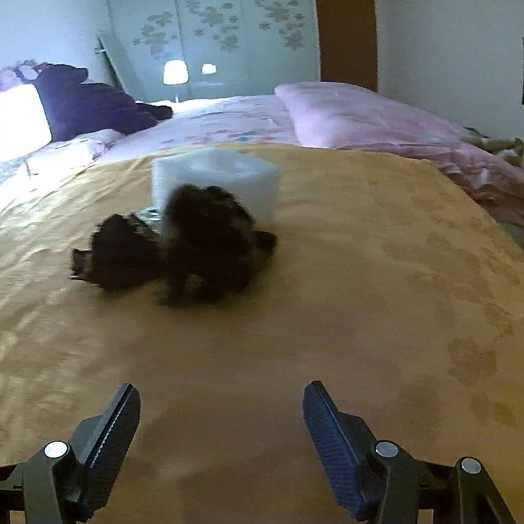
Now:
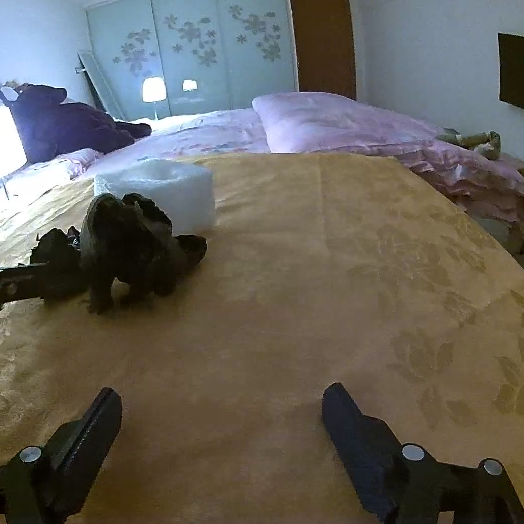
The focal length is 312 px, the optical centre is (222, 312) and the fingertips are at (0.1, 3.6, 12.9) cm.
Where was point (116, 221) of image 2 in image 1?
[199, 215]
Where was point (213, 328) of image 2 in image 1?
[294, 328]
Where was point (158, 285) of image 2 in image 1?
[234, 282]
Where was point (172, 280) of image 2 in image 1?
[252, 277]
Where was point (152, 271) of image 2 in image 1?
[233, 268]
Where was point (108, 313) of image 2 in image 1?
[180, 307]
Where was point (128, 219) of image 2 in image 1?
[214, 214]
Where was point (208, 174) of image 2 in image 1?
[275, 170]
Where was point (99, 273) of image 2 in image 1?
[178, 266]
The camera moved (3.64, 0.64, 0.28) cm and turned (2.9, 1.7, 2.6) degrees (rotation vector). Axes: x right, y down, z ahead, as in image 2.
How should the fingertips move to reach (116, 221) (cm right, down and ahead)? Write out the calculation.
Match in image 1: (199, 215)
Lens distortion: too large to triangulate
Depth by eye ≈ 14.2 cm
Right of the camera ≈ -5.2 cm
Down from the camera ≈ -4.5 cm
From the fingertips = (right, down, depth) - fingertips = (-5.2, -4.5, 14.2) - (0.1, 3.6, 12.9) = (-5.3, -8.1, 1.3) cm
Between the fingers? no
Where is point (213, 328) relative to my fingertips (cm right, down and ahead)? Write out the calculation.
Match in image 1: (294, 328)
Lens distortion: small
Without the rotation = (294, 328) rotated by (-2.9, -1.7, -2.6) degrees = (286, 341)
Disparity in x = 286 - 213 = 73 px
Pixels from centre = 286 - 222 = 64 px
Depth = (focal length · move right - pixels from centre · move ahead) / disparity = (312 · 3.64 - 64 · 0.28) / 73 = (1135.68 - 17.92) / 73 = 1117.76 / 73 = 15.3 cm
Right of the camera = (x - centre x) · depth / focal length = (213 - 222) · 15.3 / 312 = -0.4 cm
Down from the camera = (y - centre y) · depth / focal length = (328 - 312) · 15.3 / 312 = 0.8 cm
From the fingertips = (right, down, depth) - fingertips = (-0.4, 0.8, 15.3) - (0.1, 3.6, 12.9) = (-0.5, -2.8, 2.4) cm
Between the fingers? no
